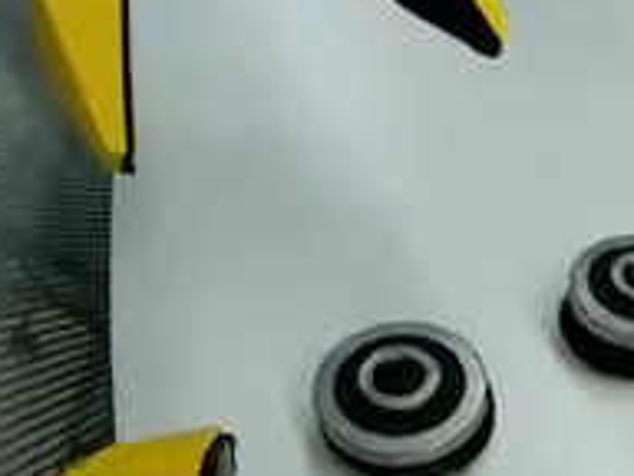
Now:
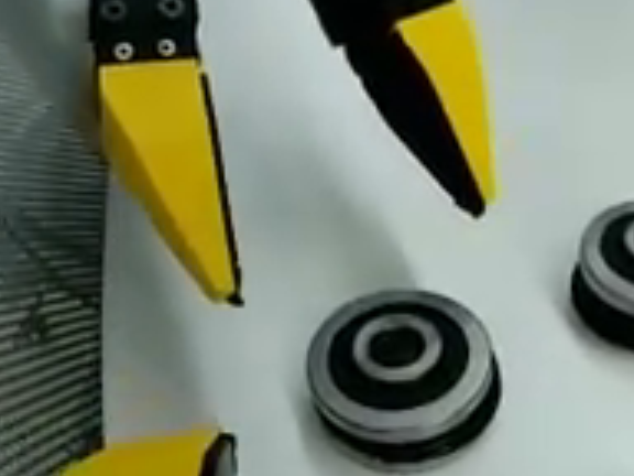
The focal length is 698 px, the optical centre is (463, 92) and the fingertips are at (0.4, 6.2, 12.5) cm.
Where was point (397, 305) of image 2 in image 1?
[399, 337]
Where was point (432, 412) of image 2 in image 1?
[432, 437]
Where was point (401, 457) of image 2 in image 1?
out of view
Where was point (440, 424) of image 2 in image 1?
[439, 448]
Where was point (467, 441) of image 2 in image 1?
[464, 464]
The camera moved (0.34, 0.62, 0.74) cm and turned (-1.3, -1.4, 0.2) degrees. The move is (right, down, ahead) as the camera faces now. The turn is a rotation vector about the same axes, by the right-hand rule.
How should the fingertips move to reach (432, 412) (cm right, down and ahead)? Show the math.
Match in image 1: (432, 437)
Lens distortion: significant, but it mostly cancels in the depth
Corrected for the turn = (432, 437) rotated by (1.3, 1.4, -0.2) degrees = (450, 417)
Disparity in x = 450 - 432 = 18 px
Pixels from centre = 450 - 463 = -13 px
Depth = (focal length · move right - pixels from centre · move ahead) / disparity = (698 · 0.34 - (-13) · 0.74) / 18 = (237.32 - (-9.62)) / 18 = 246.94 / 18 = 13.7 cm
Right of the camera ≈ -0.6 cm
Down from the camera ≈ 6.8 cm
Offset = (right, down, depth) - fingertips = (-0.6, 6.8, 13.7) - (0.4, 6.2, 12.5) = (-1.0, 0.6, 1.2) cm
If I closed now, would that point be between the fingertips? maybe
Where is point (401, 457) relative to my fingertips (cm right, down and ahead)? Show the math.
Match in image 1: out of view, so can't triangulate
Estimated depth ≈ 13.4 cm
Right of the camera ≈ -1.3 cm
Down from the camera ≈ 7.8 cm
Offset = (right, down, depth) - fingertips = (-1.3, 7.8, 13.4) - (0.4, 6.2, 12.5) = (-1.7, 1.6, 0.9) cm
If I closed now, would that point be between the fingertips? maybe
